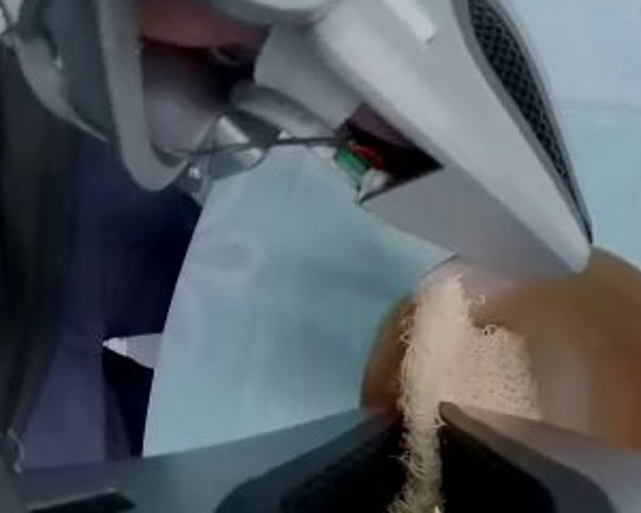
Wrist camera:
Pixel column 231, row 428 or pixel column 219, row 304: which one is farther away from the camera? Pixel column 219, row 304
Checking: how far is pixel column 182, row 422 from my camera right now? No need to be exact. 0.19 m
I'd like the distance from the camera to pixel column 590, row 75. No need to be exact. 0.16 m
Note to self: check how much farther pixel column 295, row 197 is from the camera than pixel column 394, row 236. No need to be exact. 0.04 m
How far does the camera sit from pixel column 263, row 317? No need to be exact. 0.19 m
